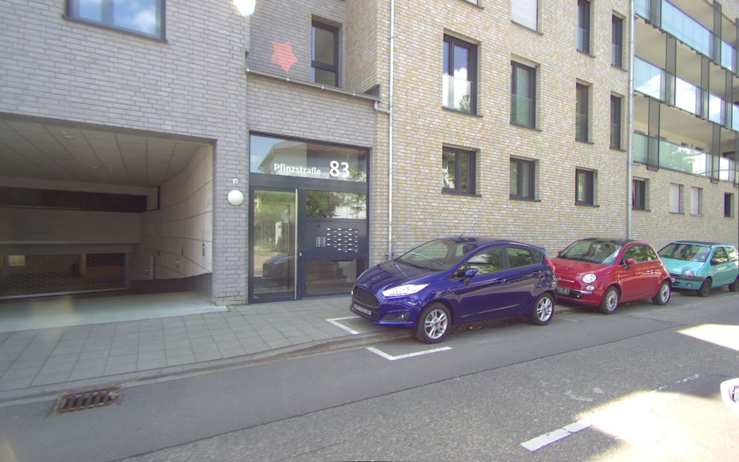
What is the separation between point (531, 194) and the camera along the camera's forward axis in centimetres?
1203

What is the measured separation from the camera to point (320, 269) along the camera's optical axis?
35.1ft

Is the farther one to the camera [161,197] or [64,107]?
[161,197]

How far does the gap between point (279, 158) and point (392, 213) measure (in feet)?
10.5

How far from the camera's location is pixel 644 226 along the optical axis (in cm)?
1548

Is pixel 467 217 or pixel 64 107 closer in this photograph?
pixel 64 107

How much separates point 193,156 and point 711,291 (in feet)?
48.7

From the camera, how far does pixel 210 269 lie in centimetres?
749

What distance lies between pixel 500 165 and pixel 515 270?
5479mm

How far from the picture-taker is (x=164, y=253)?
15.4m

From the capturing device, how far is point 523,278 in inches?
254

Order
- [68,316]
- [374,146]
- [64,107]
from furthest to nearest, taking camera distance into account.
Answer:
[68,316] > [374,146] > [64,107]

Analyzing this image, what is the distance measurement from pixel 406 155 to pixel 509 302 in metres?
4.46

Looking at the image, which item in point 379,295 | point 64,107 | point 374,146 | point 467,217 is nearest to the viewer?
point 379,295

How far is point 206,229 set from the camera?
7959 mm

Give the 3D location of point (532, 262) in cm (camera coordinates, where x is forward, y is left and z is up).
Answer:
(660, -278, -47)

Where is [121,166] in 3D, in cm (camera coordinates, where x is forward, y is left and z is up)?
(1296, 857, 220)

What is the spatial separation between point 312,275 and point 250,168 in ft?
10.5

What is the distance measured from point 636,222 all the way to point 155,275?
67.3ft

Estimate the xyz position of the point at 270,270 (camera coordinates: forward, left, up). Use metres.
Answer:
(9.67, 2.60, -0.90)

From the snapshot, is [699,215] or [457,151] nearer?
[457,151]

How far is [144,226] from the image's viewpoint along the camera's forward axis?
18.4 metres

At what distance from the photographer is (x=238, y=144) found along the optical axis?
725 centimetres
